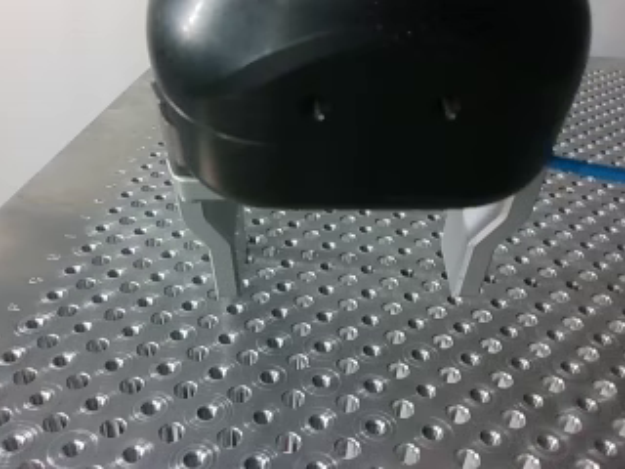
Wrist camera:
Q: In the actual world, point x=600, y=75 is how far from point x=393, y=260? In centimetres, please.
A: 45.9 cm
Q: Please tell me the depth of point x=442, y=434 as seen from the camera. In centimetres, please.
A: 20.8 cm
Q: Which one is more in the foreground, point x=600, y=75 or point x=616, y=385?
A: point x=616, y=385
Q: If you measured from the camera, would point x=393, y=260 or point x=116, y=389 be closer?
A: point x=116, y=389
